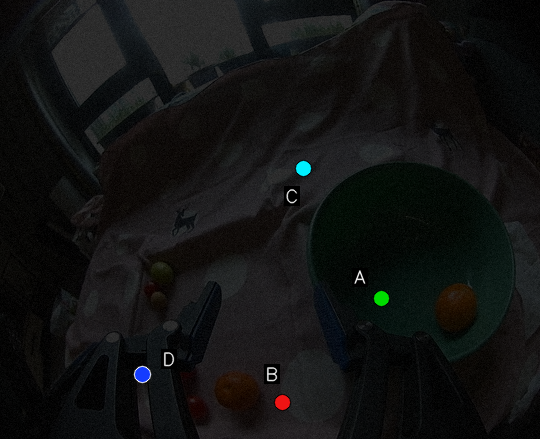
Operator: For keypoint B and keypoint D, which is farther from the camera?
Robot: Keypoint D
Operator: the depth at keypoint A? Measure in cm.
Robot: 18.5 cm
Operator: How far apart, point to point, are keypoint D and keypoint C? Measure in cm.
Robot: 40.3 cm
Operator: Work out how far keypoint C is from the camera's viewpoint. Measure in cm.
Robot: 34.6 cm
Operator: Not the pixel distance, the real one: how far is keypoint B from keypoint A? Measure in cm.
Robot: 14.3 cm
